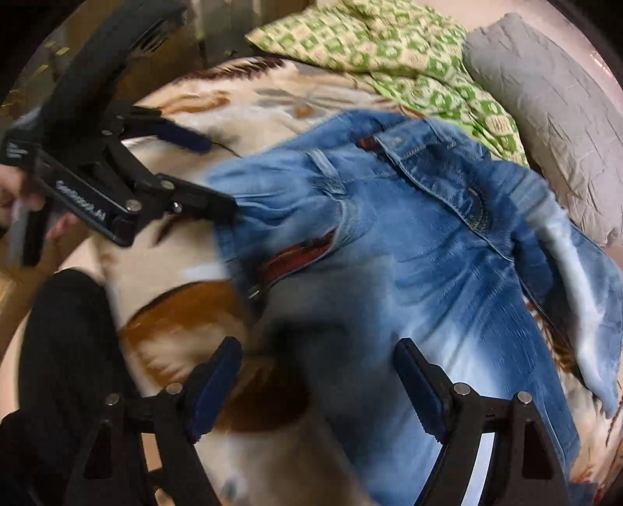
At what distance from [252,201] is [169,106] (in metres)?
0.329

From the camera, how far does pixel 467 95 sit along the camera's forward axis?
29.4 cm

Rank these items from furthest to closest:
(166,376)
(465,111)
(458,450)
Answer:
(465,111), (166,376), (458,450)

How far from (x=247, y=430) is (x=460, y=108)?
1.757ft

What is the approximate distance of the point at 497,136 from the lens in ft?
0.957

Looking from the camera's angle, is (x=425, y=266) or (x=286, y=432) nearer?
(x=286, y=432)

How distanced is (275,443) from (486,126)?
546 millimetres

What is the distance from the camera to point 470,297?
0.142 meters

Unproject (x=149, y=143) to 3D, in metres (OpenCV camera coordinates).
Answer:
(-0.225, -0.176, 0.231)

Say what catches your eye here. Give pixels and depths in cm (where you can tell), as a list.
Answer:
- grey pillow (553, 117)
- jeans (409, 241): 16.0 cm
- black-clad leg (66, 350)
- green patterned cloth (389, 51)

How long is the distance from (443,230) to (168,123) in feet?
0.799

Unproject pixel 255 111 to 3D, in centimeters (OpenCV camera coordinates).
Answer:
(-8.3, -22.6, 26.9)

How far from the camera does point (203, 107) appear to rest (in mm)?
272

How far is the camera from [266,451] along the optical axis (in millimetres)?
113

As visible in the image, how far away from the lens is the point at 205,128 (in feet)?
0.797

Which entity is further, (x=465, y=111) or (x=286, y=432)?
(x=465, y=111)

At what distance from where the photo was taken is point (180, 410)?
0.061 metres

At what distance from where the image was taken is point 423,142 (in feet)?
0.662
